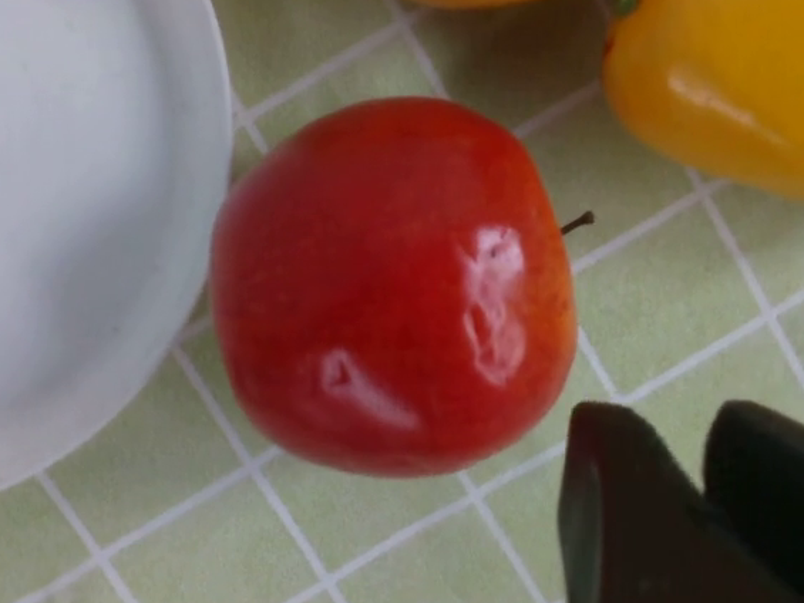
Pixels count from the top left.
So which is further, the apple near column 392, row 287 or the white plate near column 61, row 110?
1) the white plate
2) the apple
1

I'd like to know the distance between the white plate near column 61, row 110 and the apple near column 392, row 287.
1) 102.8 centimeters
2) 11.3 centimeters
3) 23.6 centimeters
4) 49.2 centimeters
2

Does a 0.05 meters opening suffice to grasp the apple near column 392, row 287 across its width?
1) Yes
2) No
2

